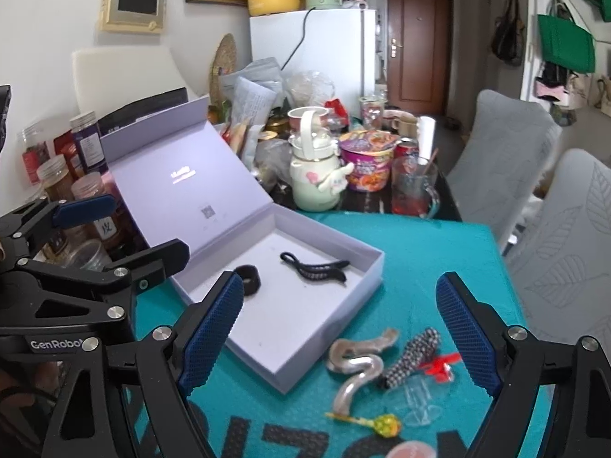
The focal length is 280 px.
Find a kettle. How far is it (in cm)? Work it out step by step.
Location: (316, 172)
Edges: (320, 125), (323, 210)
Size in the image = √((323 − 320)² + (210 − 125)²) = 85 px
Actual size ≈ 16.4 cm
Distance = focal length × actual size ÷ size in the image = 280 × 16.4 ÷ 85 = 54.0 cm
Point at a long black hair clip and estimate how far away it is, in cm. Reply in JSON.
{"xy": [319, 273], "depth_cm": 39.5}
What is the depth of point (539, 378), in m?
0.048
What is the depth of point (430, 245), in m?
0.453
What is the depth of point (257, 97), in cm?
63.4
